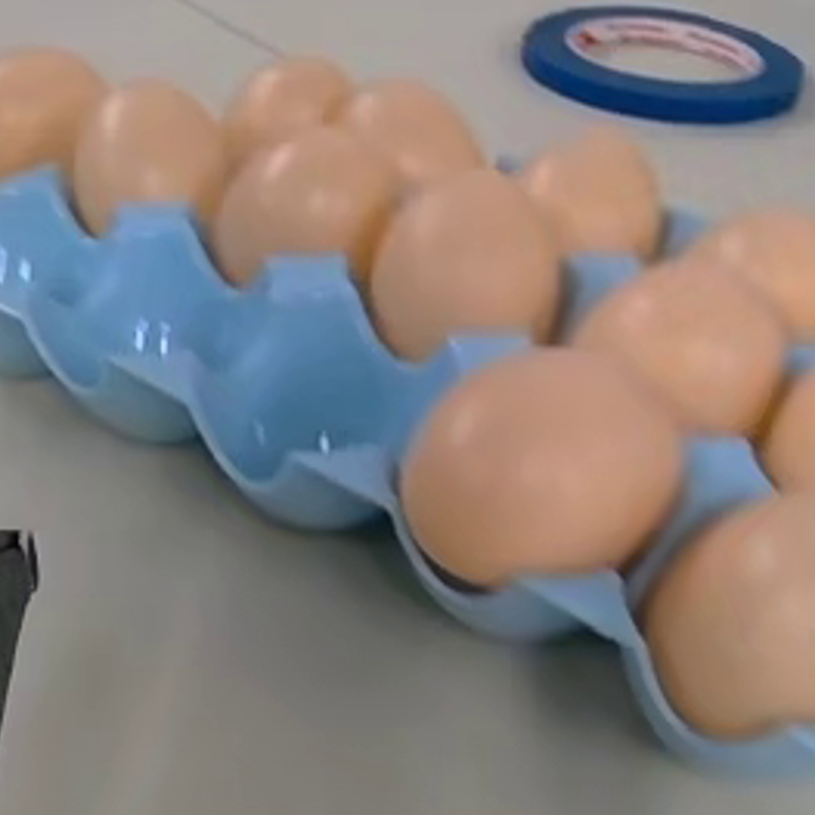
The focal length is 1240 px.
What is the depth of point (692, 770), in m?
0.21
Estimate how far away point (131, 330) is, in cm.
26.1
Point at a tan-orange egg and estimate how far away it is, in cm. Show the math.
Pixel: (546, 466)
Edges: (402, 482), (684, 442)
Size in pixels = √((684 - 402)² + (482 - 442)²) = 285 px
Real size ≈ 4.8 cm
Depth = focal length × real size / size in pixels = 1240 × 4.8 / 285 = 20.9 cm
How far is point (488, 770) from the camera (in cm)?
20.4
